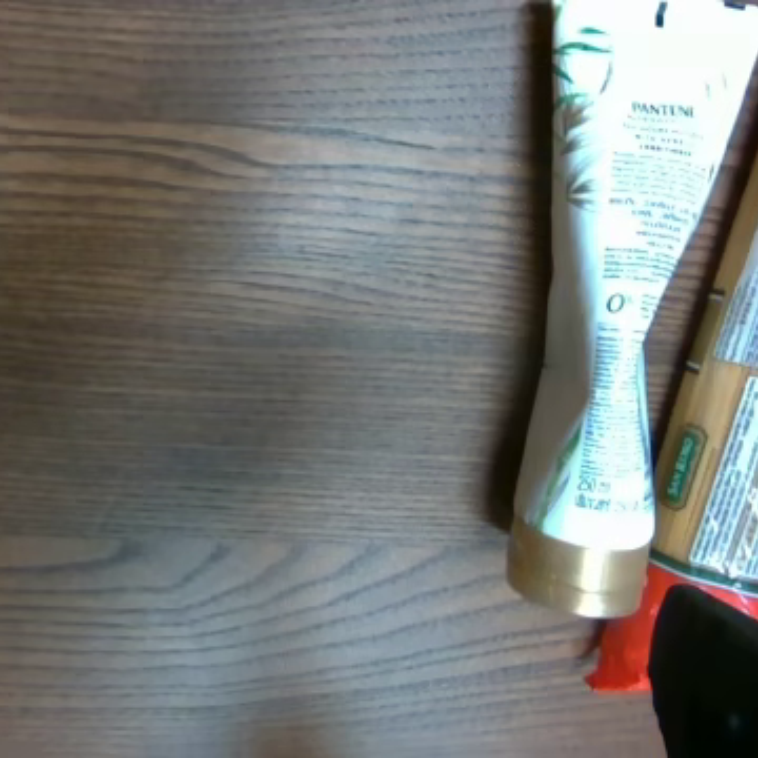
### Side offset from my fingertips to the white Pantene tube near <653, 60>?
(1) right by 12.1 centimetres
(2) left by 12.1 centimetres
(1) right by 12.1 centimetres

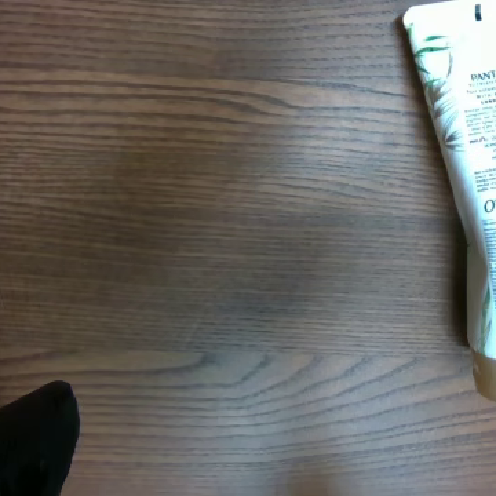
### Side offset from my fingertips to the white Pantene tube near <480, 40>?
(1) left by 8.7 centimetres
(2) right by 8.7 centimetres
(2) right by 8.7 centimetres

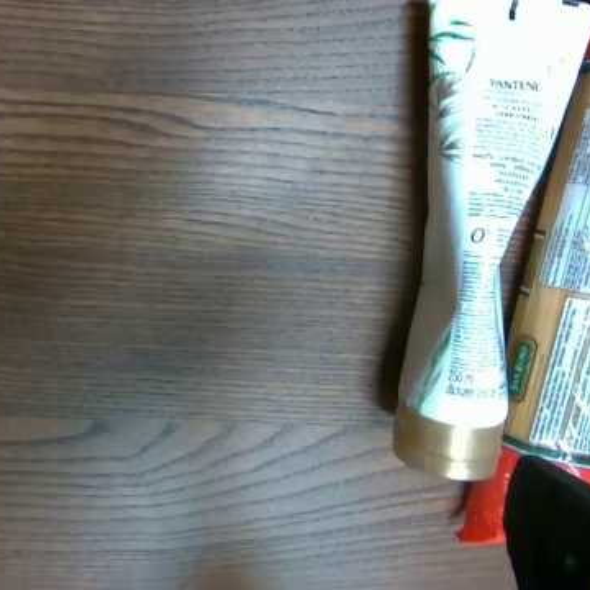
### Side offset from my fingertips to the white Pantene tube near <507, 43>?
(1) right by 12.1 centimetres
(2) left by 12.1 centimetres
(1) right by 12.1 centimetres

